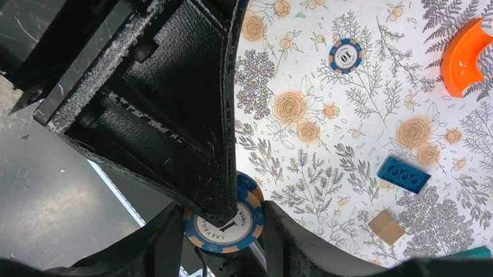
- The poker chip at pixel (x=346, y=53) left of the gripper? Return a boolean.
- False
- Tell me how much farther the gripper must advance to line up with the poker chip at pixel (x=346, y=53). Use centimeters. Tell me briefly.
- 25.6 centimetres.
